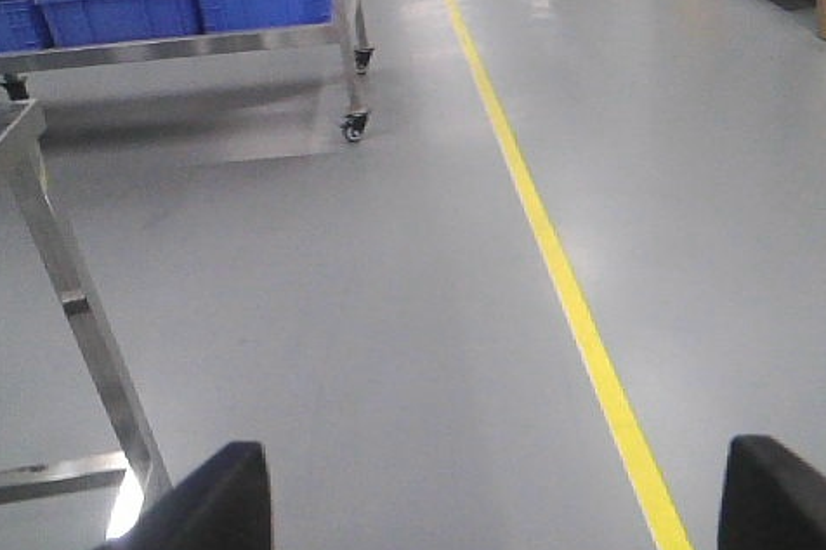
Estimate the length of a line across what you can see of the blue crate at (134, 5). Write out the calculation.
Real span ≈ 45.9 cm
Edges: (44, 13), (193, 1)
Span in the image = √((193 - 44)² + (13 - 1)²) = 149 px
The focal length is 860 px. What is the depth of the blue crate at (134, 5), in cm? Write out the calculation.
Distance = focal length · real span / span in the image = 860 · 45.9 / 149 = 264.9 cm
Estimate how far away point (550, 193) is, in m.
2.497
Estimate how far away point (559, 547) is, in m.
1.389
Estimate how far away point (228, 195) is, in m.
2.627
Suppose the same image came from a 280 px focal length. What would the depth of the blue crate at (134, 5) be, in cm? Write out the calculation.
Distance = focal length · real span / span in the image = 280 · 45.9 / 149 = 86.3 cm
